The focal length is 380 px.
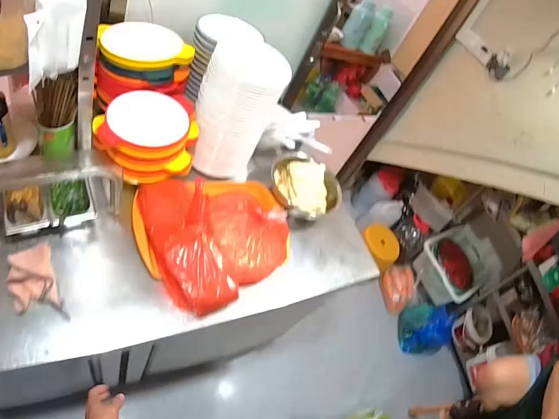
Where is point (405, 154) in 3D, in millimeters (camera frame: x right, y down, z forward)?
(651, -290, 1847)

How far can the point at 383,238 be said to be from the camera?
1938 mm

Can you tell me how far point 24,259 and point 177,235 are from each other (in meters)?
0.34

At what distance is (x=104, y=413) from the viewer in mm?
551

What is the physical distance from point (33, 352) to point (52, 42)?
0.58m

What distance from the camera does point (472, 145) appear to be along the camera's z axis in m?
1.54

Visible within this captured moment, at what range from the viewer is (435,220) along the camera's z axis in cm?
197.2

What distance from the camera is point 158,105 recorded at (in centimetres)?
81.8

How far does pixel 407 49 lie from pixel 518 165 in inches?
50.57

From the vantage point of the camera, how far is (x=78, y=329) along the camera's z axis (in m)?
0.64

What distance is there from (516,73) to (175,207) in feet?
4.85

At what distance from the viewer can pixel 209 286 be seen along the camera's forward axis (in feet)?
2.38

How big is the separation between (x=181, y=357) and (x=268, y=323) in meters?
0.40

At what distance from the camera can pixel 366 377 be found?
5.453ft

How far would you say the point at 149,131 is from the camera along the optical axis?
2.509ft

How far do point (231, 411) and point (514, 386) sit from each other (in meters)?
1.15

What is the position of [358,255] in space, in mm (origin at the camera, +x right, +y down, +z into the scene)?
(224, 123, 1030)

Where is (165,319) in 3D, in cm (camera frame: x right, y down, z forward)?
(-23.3, 22.7, 72.6)
